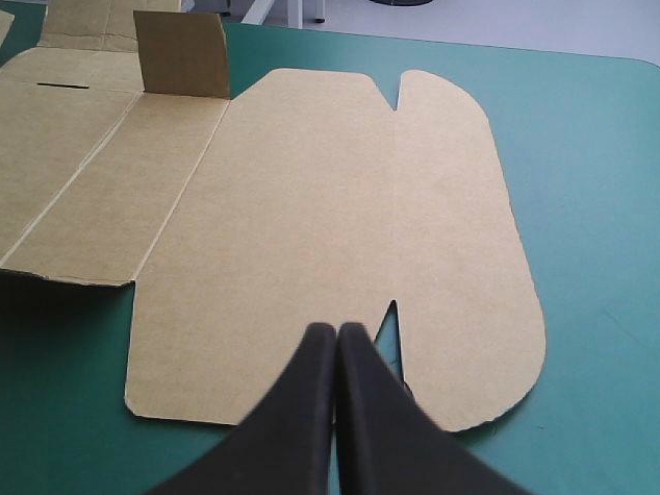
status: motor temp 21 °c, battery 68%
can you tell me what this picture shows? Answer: a flattened piece of brown cardboard with fold lines and v-shaped cuts lies on a green surface, with dark gripper fingers at the bottom of the view.
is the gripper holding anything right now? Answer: no, it doesn't look like it's holding anything.
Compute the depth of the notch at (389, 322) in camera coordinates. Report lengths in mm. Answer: 338 millimetres
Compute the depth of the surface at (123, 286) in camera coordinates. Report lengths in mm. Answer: 352 millimetres
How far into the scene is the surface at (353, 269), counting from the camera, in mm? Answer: 371 millimetres
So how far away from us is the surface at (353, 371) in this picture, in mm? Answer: 96 millimetres
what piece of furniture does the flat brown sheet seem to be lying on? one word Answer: table
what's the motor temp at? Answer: 21 °c
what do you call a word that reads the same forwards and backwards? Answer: it's called a palindrome.
